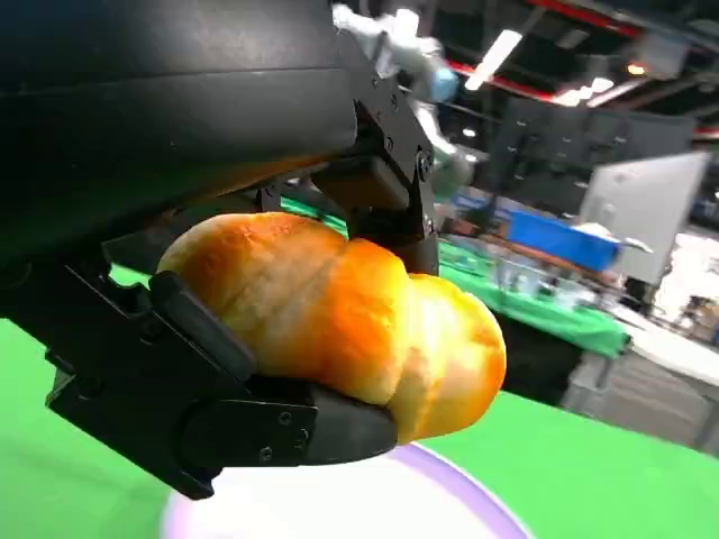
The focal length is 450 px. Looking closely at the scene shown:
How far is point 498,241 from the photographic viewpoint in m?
1.044

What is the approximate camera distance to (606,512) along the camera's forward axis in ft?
1.132

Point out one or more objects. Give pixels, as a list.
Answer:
- roll (347, 321)

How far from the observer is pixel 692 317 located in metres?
3.384

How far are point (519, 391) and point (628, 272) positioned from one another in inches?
22.98

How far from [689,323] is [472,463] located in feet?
12.756

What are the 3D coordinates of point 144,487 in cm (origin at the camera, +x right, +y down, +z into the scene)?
(-11.6, 11.5, 23.1)

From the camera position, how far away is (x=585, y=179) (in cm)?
211.6

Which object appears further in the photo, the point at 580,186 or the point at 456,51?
the point at 456,51

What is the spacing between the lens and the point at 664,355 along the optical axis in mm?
1035

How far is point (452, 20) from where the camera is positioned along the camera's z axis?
141.57 inches

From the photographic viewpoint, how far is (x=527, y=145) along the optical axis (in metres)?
2.315

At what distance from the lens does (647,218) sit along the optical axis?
4.252ft

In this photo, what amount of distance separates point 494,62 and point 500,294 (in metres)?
3.686

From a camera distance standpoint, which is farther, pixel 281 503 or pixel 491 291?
pixel 491 291

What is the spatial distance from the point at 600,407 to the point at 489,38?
363.6 centimetres

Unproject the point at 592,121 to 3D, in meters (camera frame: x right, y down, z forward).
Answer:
(1.078, -0.713, 2.086)

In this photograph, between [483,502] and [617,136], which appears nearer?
[483,502]
